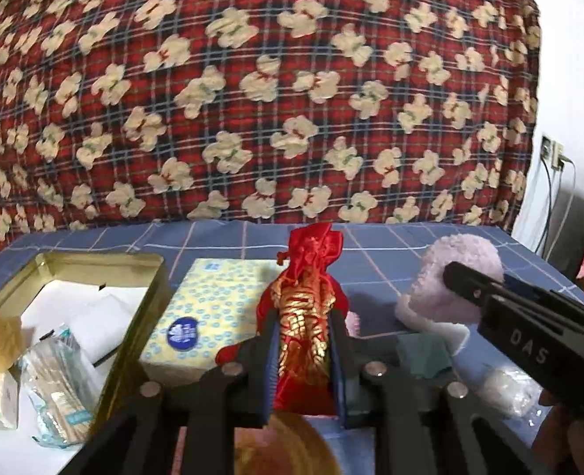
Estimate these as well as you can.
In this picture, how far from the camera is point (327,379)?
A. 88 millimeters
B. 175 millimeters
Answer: A.
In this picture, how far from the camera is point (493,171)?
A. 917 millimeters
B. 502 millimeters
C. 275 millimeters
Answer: B.
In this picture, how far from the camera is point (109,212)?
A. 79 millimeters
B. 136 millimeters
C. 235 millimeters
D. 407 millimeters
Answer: D.
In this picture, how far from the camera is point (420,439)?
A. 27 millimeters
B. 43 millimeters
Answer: B.
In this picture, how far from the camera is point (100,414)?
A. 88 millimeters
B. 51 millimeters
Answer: A.
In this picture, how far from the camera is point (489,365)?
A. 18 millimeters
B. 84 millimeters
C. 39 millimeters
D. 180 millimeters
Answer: D.
